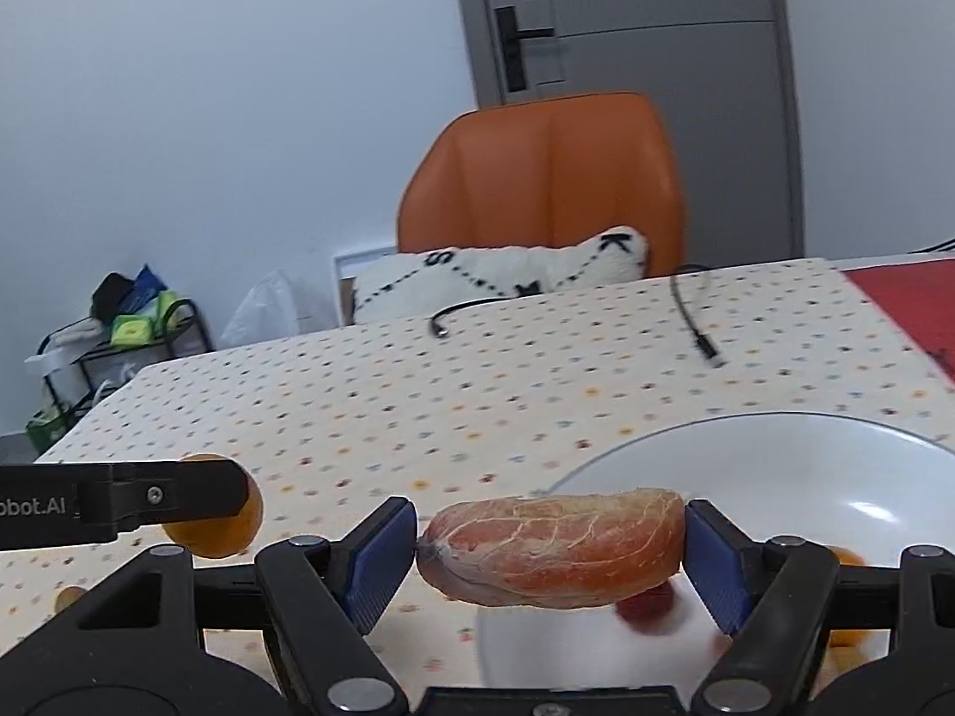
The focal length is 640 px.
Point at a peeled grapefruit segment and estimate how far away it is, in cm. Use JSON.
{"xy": [552, 555], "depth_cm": 12.7}
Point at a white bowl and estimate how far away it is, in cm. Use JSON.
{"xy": [920, 478], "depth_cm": 23.3}
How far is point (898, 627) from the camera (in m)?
0.07
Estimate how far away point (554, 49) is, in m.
1.56
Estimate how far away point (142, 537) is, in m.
0.32
